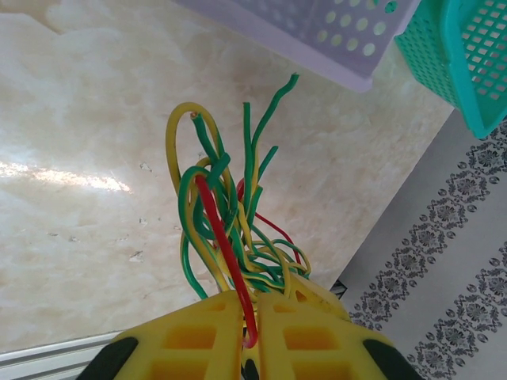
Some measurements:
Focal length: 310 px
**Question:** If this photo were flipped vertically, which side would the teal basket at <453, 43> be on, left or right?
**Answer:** Right.

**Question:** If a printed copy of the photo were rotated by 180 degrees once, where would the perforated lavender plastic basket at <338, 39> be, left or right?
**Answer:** Left.

